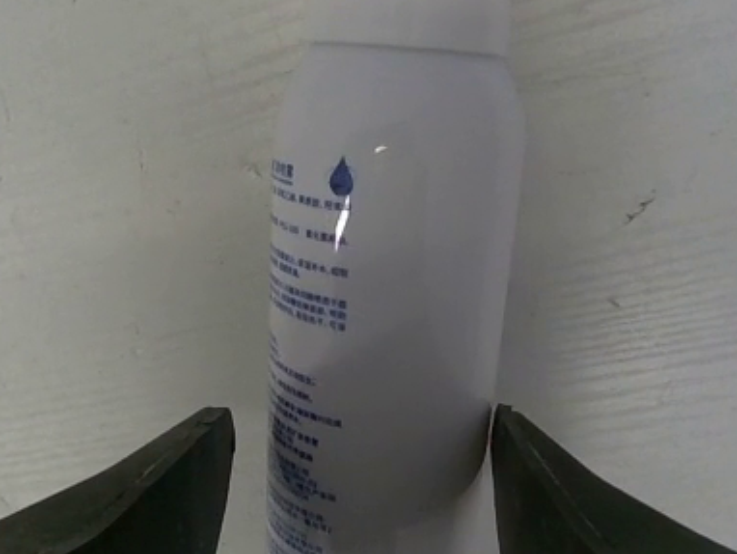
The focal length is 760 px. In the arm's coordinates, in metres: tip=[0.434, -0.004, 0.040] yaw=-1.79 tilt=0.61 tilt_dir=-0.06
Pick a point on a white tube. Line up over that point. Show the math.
White tube: pixel (392, 354)
Where the gripper would land: (360, 429)
Error right in the image ≈ 0.010 m
Error up in the image ≈ 0.025 m
Image right, in the arm's axes = (cos(yaw), sin(yaw)) = (cos(-1.79), sin(-1.79)) = (-0.217, -0.976)
Image up, in the arm's axes = (-sin(yaw), cos(yaw)) = (0.976, -0.217)
Move = error right × image right + error up × image up = 0.010 × (-0.217, -0.976) + 0.025 × (0.976, -0.217) = (0.022, -0.015) m
New position = tip + move = (0.434, -0.004) + (0.022, -0.015) = (0.456, -0.019) m
Distance to move = √(0.022² + (-0.015)²) = 0.027 m
Lined up already (within 0.02 m)? 0.027 ≥ 0.02, so no
